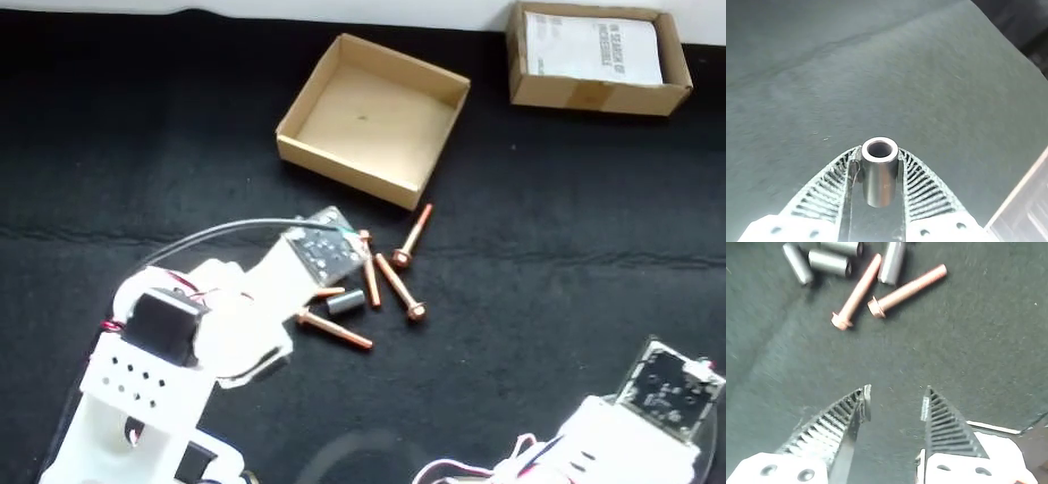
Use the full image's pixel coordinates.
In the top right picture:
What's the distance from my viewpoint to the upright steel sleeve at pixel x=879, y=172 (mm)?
121

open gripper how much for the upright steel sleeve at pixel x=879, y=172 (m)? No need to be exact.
0.02

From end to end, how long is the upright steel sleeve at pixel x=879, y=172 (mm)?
44

